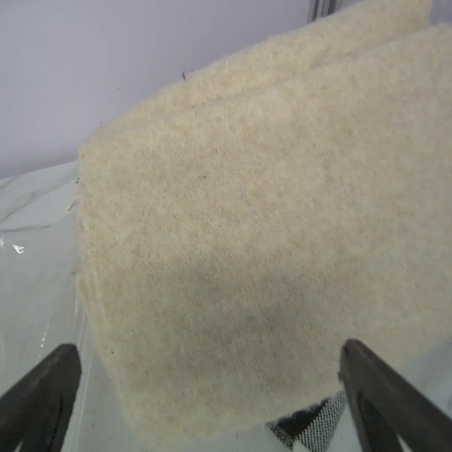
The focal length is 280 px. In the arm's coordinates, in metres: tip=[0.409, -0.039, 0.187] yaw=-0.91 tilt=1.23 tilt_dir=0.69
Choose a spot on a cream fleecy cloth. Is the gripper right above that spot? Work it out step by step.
Cream fleecy cloth: pixel (286, 224)
Where the gripper would land: (220, 413)
Error right in the image ≈ 0.046 m
Error up in the image ≈ 0.084 m
Image right, in the arm's axes = (cos(yaw), sin(yaw)) = (cos(-0.91), sin(-0.91)) = (0.614, -0.790)
Image up, in the arm's axes = (-sin(yaw), cos(yaw)) = (0.790, 0.614)
Move = error right · image right + error up · image up = 0.046 · (0.614, -0.790) + 0.084 · (0.790, 0.614) = (0.095, 0.015) m
Target = tip + move = (0.409, -0.039) + (0.095, 0.015) = (0.504, -0.024) m
Length of the move = √(0.095² + 0.015²) = 0.096 m
Lined up (within 0.02 m)? 0.096 ≥ 0.02, so no
